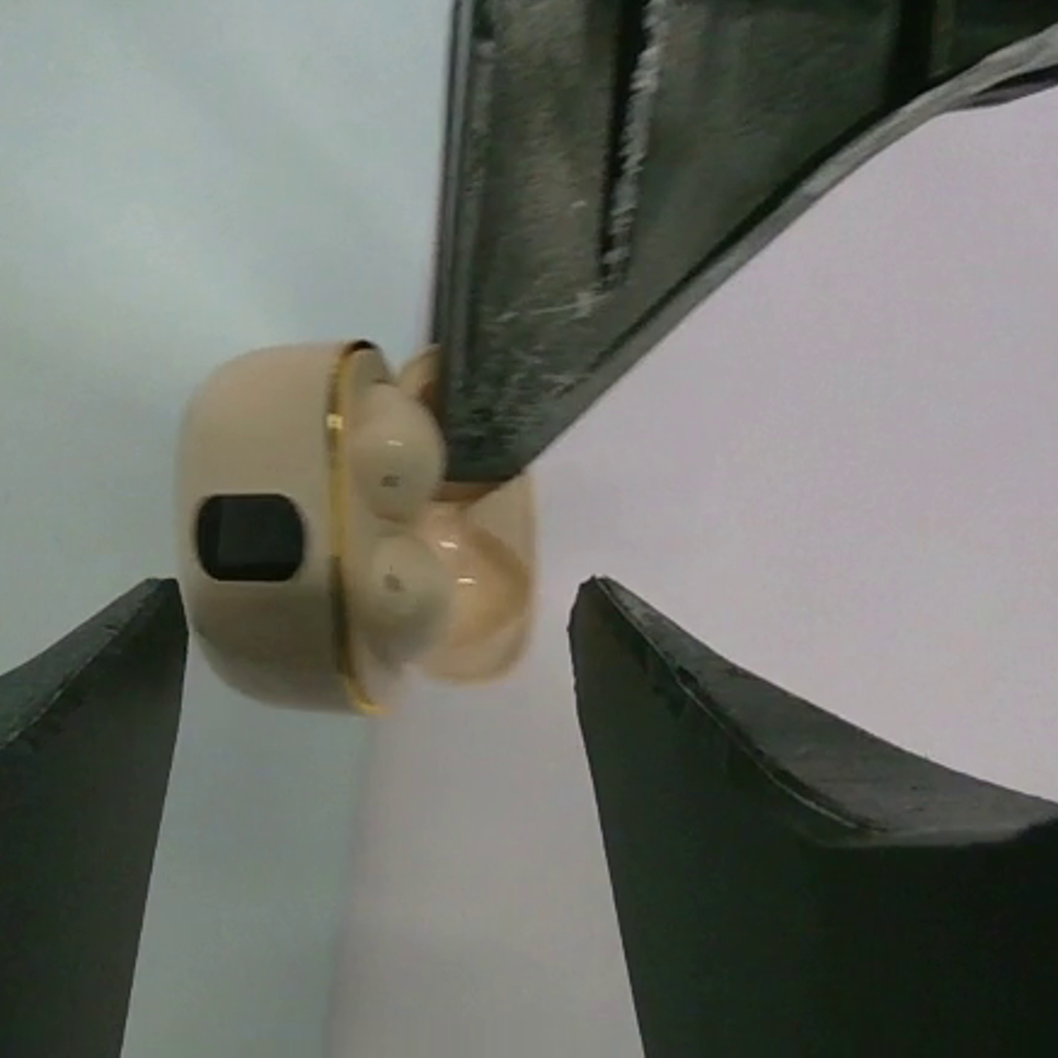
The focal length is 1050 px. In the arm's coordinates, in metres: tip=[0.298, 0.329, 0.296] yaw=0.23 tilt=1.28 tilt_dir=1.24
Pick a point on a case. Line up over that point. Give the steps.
Case: pixel (272, 562)
Spot straight below the gripper: (378, 600)
Offset right in the picture ≈ -0.013 m
Offset up in the picture ≈ 0.005 m
Picture right, in the arm's axes = (cos(yaw), sin(yaw)) = (cos(0.23), sin(0.23)) = (0.974, 0.228)
Picture up, in the arm's axes = (-sin(yaw), cos(yaw)) = (-0.228, 0.974)
Move = offset right × picture right + offset up × picture up = -0.013 × (0.974, 0.228) + 0.005 × (-0.228, 0.974) = (-0.014, 0.002) m
New position = tip + move = (0.298, 0.329) + (-0.014, 0.002) = (0.284, 0.331) m
Length of the move = √((-0.014)² + 0.002²) = 0.014 m
Lined up before the move (within 0.02 m)? 0.014 < 0.02, so yes
